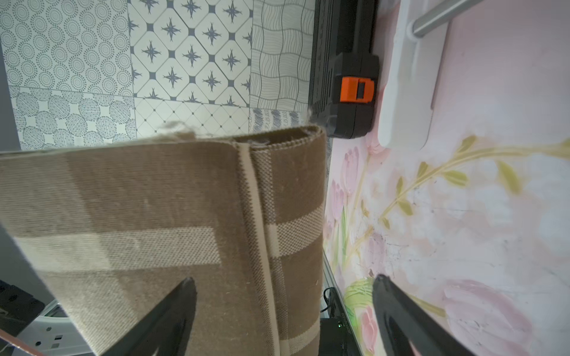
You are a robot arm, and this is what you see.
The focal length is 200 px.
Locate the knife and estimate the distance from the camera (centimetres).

Not in frame

Where in the image do you see the case, and how far from the camera (in centimetres)?

<346, 76>, 34 centimetres

Find the depth of the surface at <152, 302>. I need it in centimetres. No need to be exact.

15

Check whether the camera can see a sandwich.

Nope

